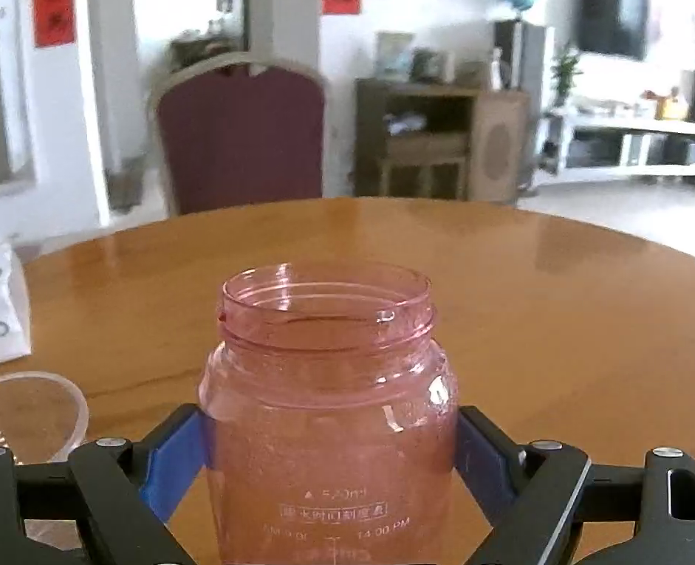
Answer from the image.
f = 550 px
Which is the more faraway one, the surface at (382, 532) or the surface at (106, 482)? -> The surface at (382, 532)
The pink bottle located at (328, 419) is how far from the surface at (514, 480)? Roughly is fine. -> Roughly 4 cm
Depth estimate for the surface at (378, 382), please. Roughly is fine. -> Roughly 10 cm
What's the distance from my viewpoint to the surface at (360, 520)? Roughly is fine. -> Roughly 11 cm
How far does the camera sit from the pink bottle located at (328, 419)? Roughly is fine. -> Roughly 10 cm
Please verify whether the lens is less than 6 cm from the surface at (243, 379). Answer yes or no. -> No
